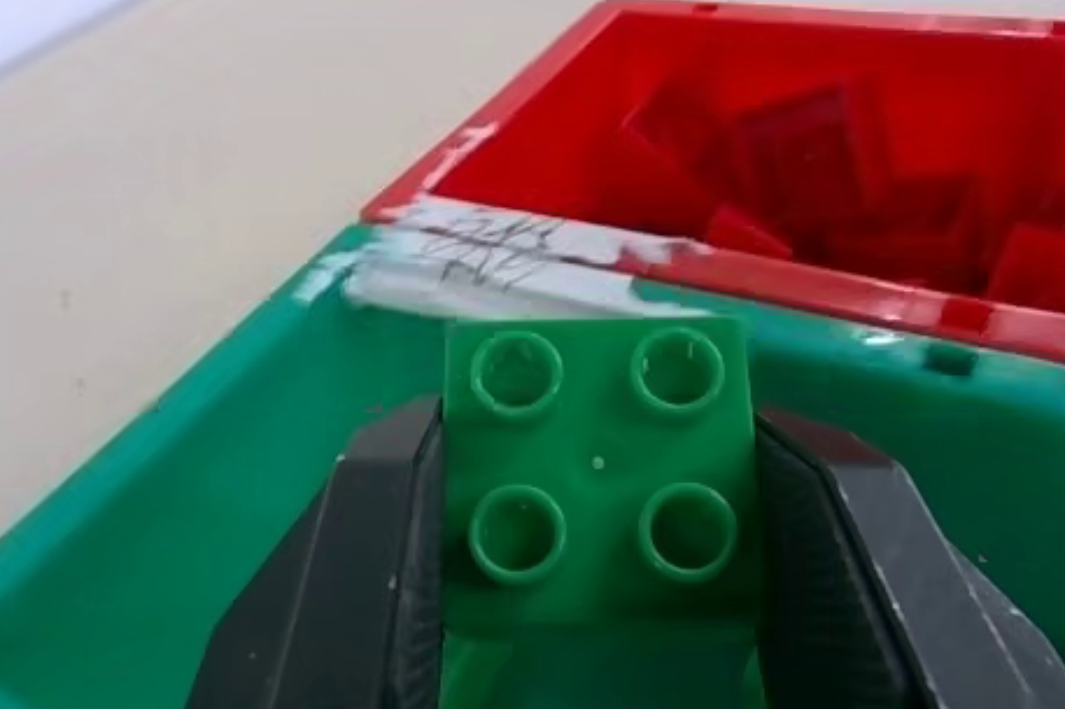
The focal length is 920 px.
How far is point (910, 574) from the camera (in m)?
0.066
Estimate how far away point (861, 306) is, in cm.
15.7
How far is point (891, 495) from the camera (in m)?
0.073
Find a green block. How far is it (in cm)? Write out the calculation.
Pixel: (602, 434)
Opposite edges: (596, 323), (602, 619)
Span in pixels = √((602 - 596)² + (619 - 323)²) = 296 px
Actual span ≈ 3.0 cm
Depth = focal length × actual span / span in pixels = 920 × 3.0 / 296 = 9.3 cm
